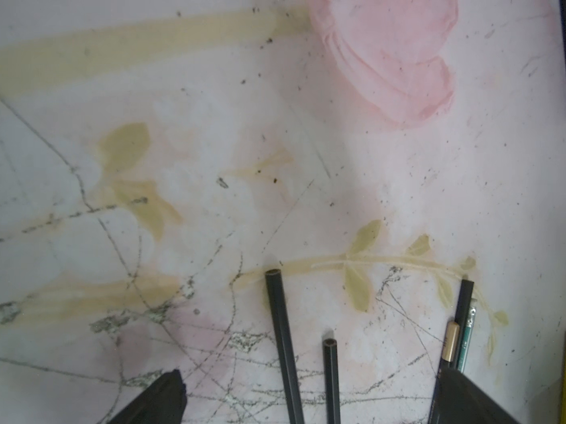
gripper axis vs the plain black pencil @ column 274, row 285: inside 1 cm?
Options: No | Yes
No
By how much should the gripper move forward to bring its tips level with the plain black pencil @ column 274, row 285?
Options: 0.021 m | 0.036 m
0.036 m
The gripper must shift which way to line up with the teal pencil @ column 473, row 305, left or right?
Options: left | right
right
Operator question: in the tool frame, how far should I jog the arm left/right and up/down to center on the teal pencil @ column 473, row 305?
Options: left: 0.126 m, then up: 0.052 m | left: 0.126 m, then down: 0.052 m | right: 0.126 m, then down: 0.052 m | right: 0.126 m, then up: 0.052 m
right: 0.126 m, then down: 0.052 m
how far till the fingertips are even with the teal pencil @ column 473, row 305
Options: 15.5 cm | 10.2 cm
10.2 cm
